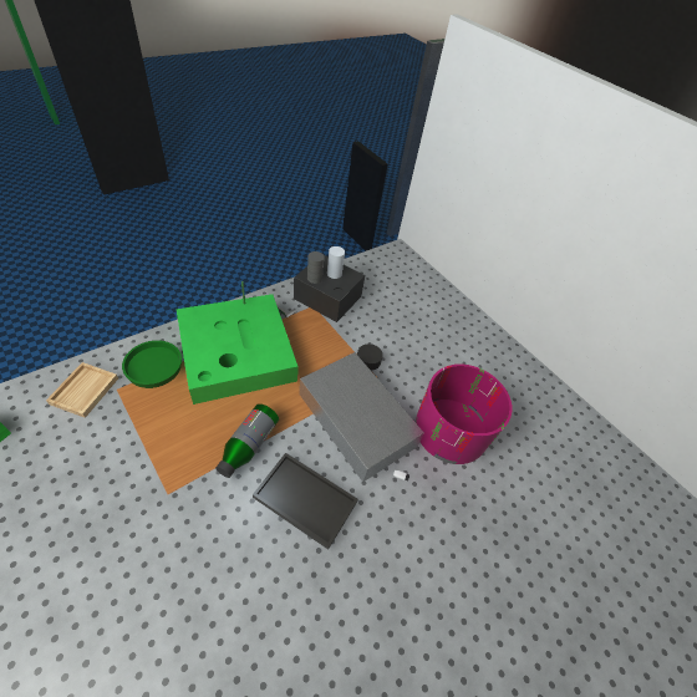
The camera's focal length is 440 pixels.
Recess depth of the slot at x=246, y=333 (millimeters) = 7 mm
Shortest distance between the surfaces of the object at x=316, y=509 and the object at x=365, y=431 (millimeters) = 36 mm
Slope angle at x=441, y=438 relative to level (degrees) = 89 degrees
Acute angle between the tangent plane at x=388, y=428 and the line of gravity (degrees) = 90 degrees
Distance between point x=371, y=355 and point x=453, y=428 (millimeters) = 268 mm
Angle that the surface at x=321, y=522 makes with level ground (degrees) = 0 degrees
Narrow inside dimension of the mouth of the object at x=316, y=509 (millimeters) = 83 mm
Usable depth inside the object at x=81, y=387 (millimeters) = 9 mm
